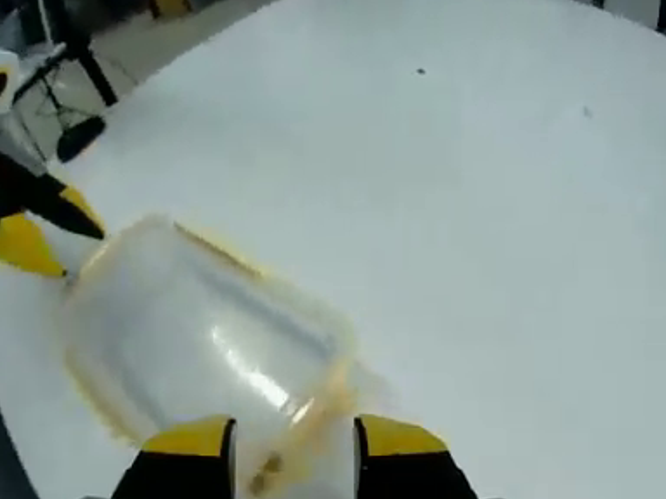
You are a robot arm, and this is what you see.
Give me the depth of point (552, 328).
Depth: 209 mm.
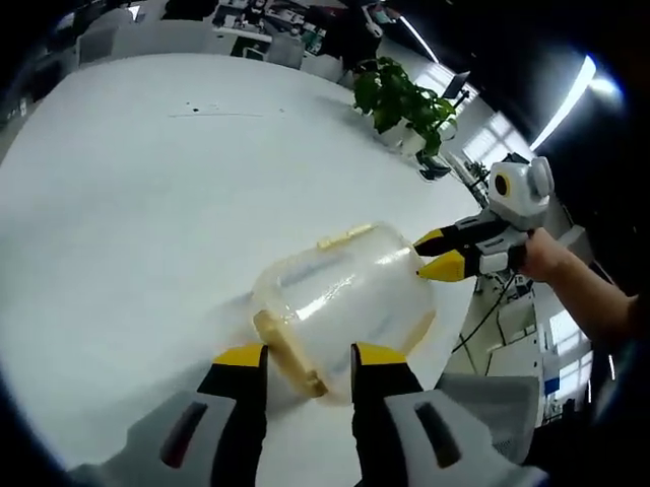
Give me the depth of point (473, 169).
Depth: 2602 mm.
